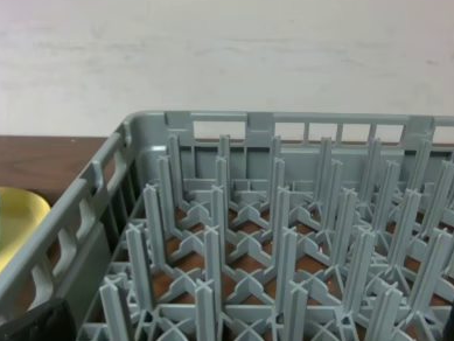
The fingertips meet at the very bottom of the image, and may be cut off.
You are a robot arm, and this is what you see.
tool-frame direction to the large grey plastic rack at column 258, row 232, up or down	Down
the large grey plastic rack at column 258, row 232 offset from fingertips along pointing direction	252 millimeters
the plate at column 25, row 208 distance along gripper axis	298 millimeters
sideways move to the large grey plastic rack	Right by 3 millimeters
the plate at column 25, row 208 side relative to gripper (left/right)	Left
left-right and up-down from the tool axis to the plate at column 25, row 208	Left by 256 millimeters / down by 120 millimeters
